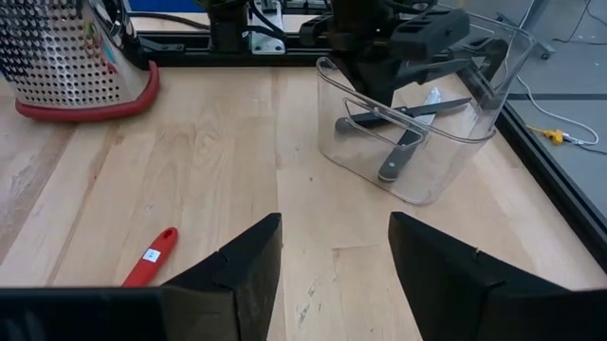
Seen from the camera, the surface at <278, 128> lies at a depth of 38.9 centimetres.
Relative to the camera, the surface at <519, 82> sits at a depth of 218.0 centimetres.
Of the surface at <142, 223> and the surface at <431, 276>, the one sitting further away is the surface at <142, 223>.
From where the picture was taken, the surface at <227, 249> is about 7.5 centimetres away.
